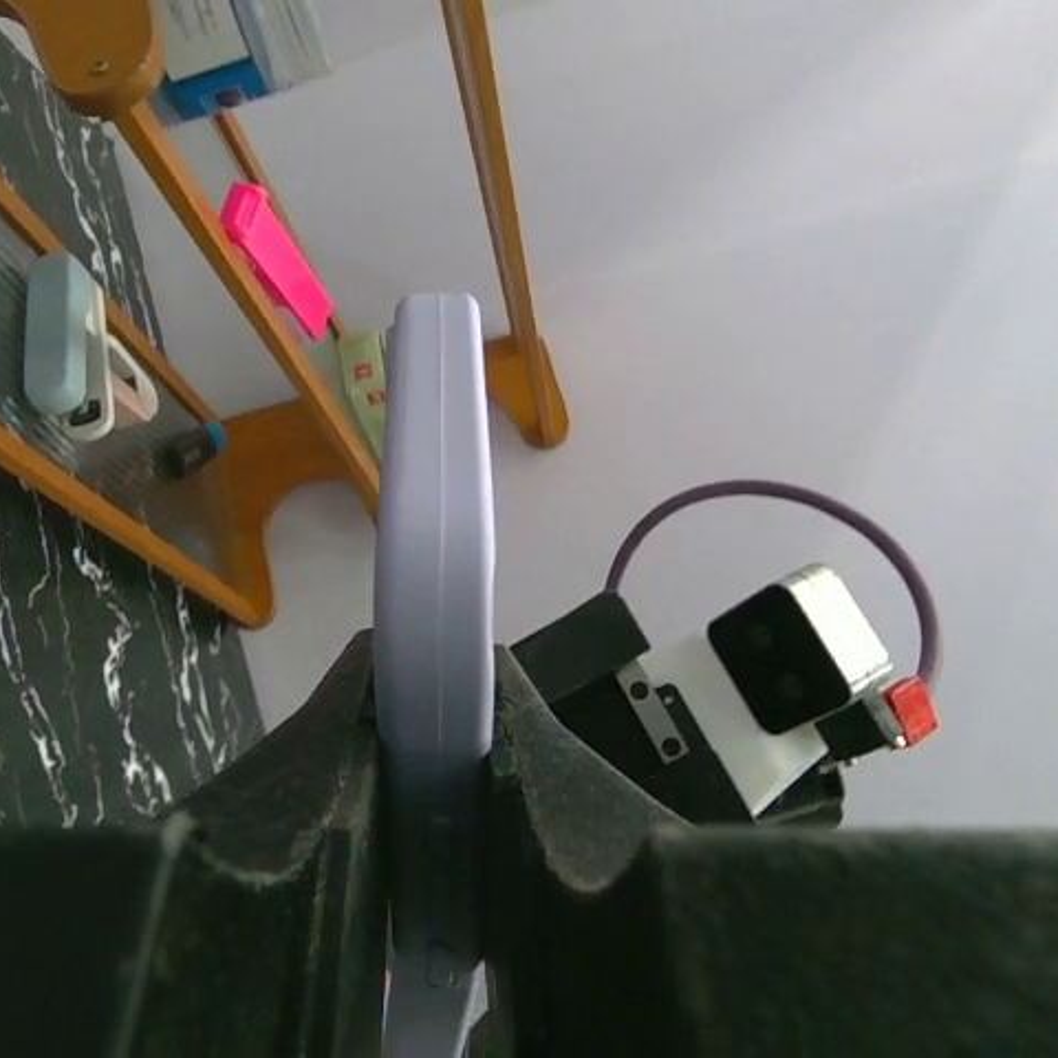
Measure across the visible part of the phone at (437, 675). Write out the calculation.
Actual span ≈ 1.3 cm
Opposite edges: (373, 675), (494, 675)
Apparent span = 494 − 373 = 121 px
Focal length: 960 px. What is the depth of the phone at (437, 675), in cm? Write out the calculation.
Distance = focal length × actual span ÷ apparent span = 960 × 1.3 ÷ 121 = 10.3 cm
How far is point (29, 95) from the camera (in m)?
0.659
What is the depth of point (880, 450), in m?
0.780
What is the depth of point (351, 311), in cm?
83.7
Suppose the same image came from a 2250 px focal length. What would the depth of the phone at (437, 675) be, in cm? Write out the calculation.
Distance = focal length × actual span ÷ apparent span = 2250 × 1.3 ÷ 121 = 24.2 cm
